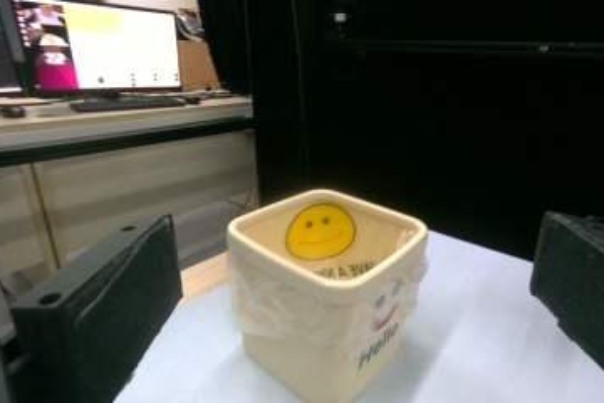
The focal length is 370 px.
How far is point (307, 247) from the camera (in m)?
0.450
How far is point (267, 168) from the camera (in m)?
1.645
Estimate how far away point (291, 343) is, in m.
0.326
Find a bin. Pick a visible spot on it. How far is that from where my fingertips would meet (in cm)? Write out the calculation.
Where the fingertips would meet: at (349, 225), depth ≈ 11.4 cm
Bin: at (328, 262), depth ≈ 45.0 cm
Ahead = object depth - fingertip depth = 45.0 - 11.4 = 33.6 cm
Right of the fingertips ≈ 0.1 cm
Down from the fingertips ≈ 6.8 cm
Total distance = √(ahead² + right² + down²) = √(33.6² + 0.1² + 6.8²) = 34.3 cm
